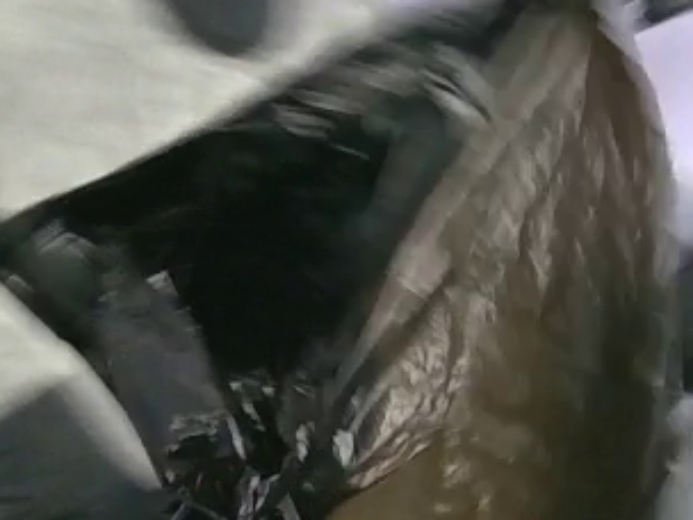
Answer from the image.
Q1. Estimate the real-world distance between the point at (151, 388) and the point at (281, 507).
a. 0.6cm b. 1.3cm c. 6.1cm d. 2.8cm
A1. d.

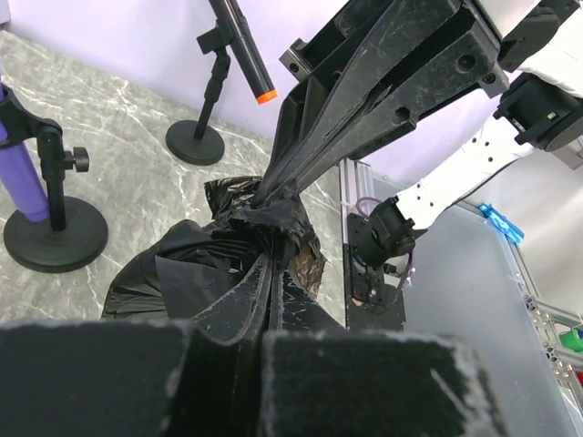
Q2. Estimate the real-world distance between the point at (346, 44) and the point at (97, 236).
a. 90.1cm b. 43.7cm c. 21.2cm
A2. b.

